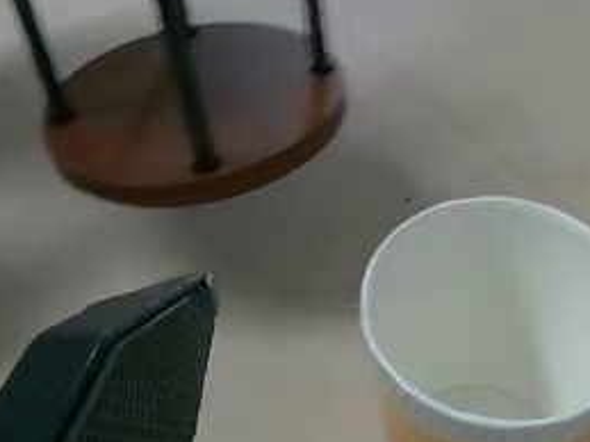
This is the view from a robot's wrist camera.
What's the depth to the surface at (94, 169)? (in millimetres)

298 millimetres.

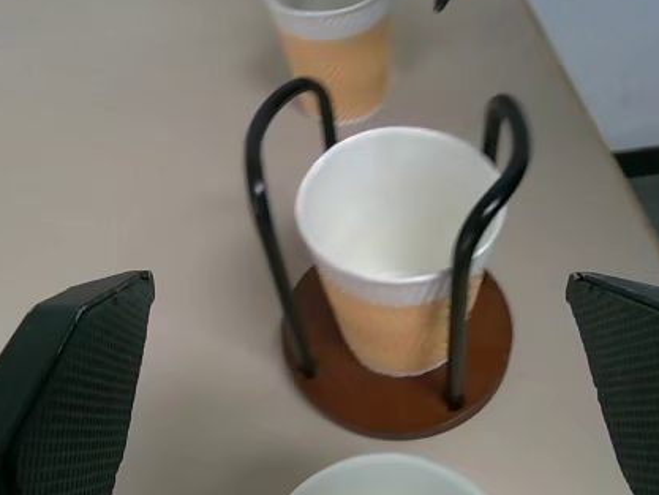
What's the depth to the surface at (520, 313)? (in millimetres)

293 millimetres.

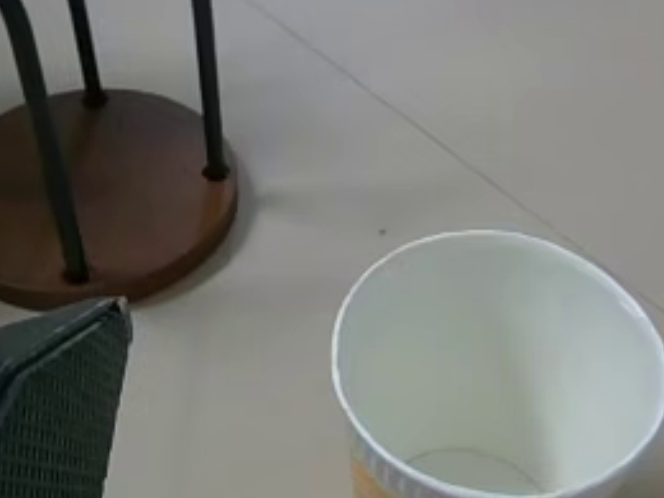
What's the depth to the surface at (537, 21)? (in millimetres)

440 millimetres.

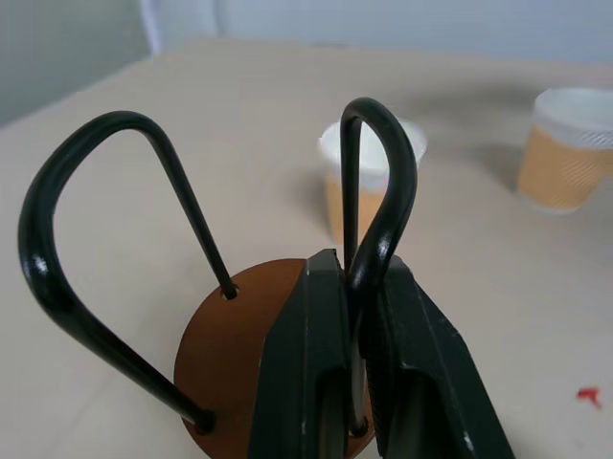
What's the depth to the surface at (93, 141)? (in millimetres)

82 millimetres.

